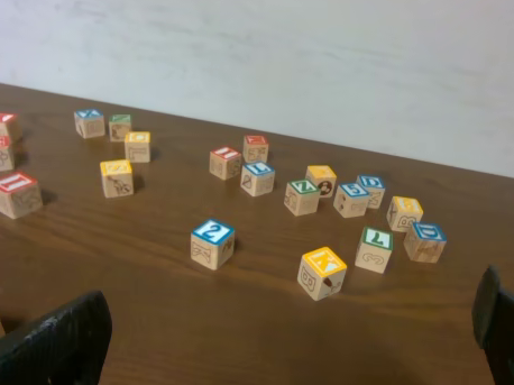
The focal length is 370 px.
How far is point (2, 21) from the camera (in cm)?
58.9
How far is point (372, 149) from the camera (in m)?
0.625
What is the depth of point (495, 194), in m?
0.557
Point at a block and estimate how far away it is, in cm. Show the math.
Position in the image: (213, 236)
Edges: (201, 264), (222, 223)
Span in the image = sqrt((222 - 201)^2 + (264 - 223)^2) = 46 px
True span: about 4.2 cm
Depth = focal length * true span / span in the image = 370 * 4.2 / 46 = 33.8 cm
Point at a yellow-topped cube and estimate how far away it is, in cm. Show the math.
Position in the image: (405, 212)
Edges: (387, 213), (422, 213)
Span in the image = 422 - 387 = 35 px
True span: about 4.0 cm
Depth = focal length * true span / span in the image = 370 * 4.0 / 35 = 42.3 cm
